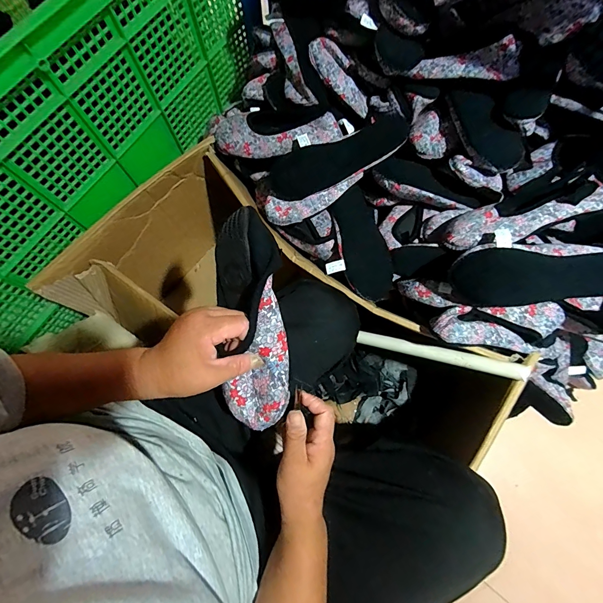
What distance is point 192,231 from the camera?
809mm

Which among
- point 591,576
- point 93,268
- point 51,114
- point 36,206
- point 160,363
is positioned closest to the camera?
point 160,363

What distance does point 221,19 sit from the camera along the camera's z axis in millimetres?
725

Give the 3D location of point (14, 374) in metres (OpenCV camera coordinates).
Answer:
(-0.264, 0.067, 0.310)

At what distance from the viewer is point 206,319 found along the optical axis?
0.329 m

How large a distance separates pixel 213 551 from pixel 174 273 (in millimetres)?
646

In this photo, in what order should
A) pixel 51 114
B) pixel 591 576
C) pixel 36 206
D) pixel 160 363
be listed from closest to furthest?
pixel 160 363
pixel 51 114
pixel 36 206
pixel 591 576

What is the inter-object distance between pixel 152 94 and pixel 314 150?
0.342m

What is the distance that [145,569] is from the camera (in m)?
0.245

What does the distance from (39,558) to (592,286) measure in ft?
2.292

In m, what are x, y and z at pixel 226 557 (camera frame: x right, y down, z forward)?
(-0.076, 0.262, 0.344)

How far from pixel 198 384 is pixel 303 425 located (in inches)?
4.84

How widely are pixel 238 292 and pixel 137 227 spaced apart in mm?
428

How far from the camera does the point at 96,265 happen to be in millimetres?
643

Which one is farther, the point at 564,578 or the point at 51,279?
the point at 564,578

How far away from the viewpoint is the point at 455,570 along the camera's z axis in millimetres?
364

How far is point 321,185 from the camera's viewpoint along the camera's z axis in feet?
2.049

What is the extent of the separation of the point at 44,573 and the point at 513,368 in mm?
596

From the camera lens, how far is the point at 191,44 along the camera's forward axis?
68.2 cm

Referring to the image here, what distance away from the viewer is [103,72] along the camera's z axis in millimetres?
556

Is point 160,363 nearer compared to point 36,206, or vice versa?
point 160,363

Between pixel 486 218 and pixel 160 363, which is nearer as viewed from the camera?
pixel 160 363

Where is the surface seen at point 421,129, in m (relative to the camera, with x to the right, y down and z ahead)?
(0.230, -0.330, 0.645)
